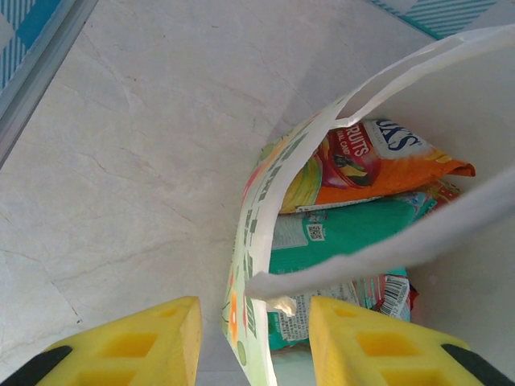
distance from fingertips to the red-yellow packet located at (368, 160)? Answer in a sentence.
Answer: The straight-line distance between the gripper tips and the red-yellow packet located at (368, 160) is 17.0 cm.
